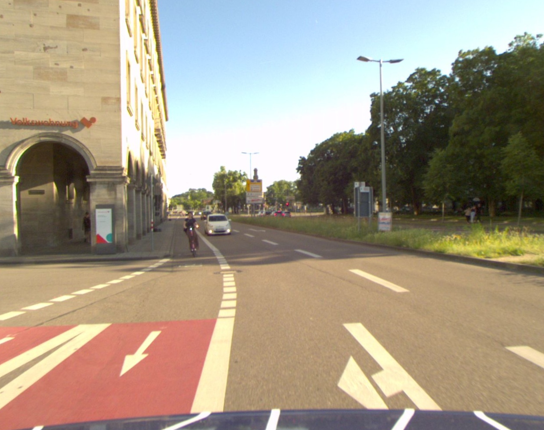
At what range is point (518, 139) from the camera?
2952 cm

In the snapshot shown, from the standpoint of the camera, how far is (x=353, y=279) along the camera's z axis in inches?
370

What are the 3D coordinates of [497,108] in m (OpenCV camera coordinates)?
(25.28, -11.96, 43.89)

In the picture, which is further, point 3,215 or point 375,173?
point 375,173

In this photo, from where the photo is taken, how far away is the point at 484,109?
4296cm

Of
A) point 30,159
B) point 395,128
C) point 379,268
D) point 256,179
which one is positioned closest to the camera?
point 379,268

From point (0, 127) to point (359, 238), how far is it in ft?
50.3

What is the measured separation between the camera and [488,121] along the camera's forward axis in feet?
125

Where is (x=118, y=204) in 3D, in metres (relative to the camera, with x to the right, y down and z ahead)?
(-6.04, -0.41, 15.69)

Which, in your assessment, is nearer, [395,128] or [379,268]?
[379,268]

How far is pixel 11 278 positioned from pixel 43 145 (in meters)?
6.65

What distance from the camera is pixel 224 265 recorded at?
12943 mm

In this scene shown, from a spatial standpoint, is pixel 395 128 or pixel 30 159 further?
pixel 395 128

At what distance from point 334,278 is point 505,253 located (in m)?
5.69

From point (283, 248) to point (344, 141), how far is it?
55111 mm

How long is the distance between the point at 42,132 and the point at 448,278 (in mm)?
14771

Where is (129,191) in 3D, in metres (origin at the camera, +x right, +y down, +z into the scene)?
(-6.97, -1.12, 19.46)

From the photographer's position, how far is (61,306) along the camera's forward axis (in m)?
7.64

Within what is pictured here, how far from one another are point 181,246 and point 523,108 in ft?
112

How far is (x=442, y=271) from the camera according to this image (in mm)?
9900

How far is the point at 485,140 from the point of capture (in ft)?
123

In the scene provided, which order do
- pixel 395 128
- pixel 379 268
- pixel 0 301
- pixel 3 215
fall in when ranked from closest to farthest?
pixel 0 301 → pixel 379 268 → pixel 3 215 → pixel 395 128

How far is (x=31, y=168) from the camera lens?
711 inches
